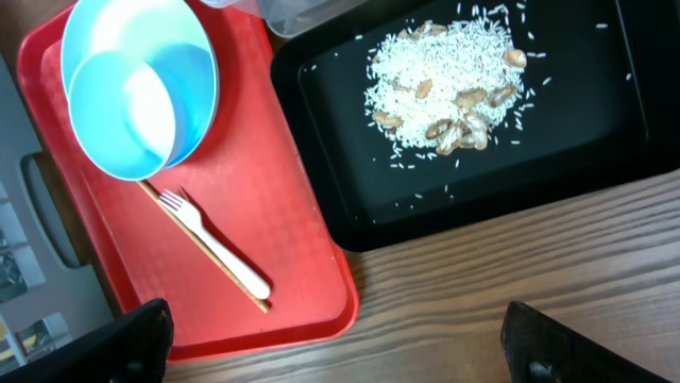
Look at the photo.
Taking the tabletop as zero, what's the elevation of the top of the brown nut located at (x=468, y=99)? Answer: ~0.6 inches
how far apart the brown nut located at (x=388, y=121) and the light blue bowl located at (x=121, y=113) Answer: ~11.2 inches
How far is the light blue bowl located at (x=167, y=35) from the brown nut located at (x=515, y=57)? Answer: ~12.5 inches
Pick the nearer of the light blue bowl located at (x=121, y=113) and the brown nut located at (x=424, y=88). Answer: the brown nut
